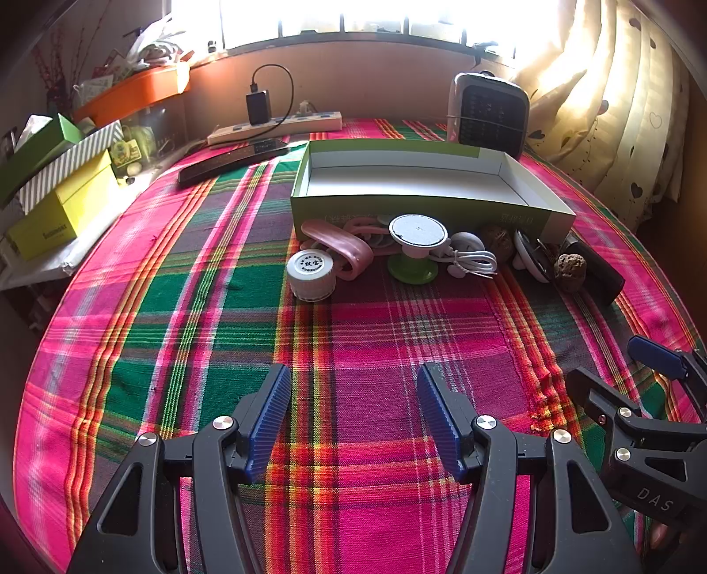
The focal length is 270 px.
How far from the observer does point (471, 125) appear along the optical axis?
0.285 metres

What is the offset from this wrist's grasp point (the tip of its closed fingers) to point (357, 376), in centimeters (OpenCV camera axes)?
(0.2, 0.1, -0.6)

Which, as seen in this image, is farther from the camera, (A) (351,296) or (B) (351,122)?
(B) (351,122)

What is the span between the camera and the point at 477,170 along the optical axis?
0.283m

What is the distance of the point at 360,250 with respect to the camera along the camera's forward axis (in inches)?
6.07

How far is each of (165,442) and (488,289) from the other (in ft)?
0.608

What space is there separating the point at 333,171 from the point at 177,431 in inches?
10.86

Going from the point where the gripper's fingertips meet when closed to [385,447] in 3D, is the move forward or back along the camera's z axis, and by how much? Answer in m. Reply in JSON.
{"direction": "back", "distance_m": 0.028}

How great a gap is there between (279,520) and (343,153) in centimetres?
31.7

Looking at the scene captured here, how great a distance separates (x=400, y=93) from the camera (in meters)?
0.476

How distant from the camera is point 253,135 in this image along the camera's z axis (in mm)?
400

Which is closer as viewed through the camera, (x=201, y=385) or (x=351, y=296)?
(x=201, y=385)

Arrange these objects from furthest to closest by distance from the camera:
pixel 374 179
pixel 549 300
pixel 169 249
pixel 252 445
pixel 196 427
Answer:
pixel 374 179, pixel 169 249, pixel 549 300, pixel 196 427, pixel 252 445

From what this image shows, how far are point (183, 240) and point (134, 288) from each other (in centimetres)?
6.2

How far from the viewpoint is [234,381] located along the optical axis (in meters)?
0.122

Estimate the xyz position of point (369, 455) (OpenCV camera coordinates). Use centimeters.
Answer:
(0.7, 6.4, 10.0)

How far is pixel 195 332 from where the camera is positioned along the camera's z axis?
0.140 meters

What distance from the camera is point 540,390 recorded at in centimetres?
11.4

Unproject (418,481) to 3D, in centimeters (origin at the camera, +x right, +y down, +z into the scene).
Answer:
(2.6, 7.4, 9.1)

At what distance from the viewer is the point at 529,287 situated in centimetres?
16.4

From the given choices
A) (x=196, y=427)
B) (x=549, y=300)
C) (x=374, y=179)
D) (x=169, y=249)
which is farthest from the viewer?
(x=374, y=179)

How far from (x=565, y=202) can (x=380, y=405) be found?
364mm

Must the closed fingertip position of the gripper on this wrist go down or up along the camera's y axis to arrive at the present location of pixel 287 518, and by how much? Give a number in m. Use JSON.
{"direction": "down", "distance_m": 0.052}

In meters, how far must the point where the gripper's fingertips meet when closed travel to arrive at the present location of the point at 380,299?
0.046

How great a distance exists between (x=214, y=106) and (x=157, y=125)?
15.7cm

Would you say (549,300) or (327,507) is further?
(549,300)

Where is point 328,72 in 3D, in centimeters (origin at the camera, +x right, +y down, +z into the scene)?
(-5.5, -50.0, 44.0)
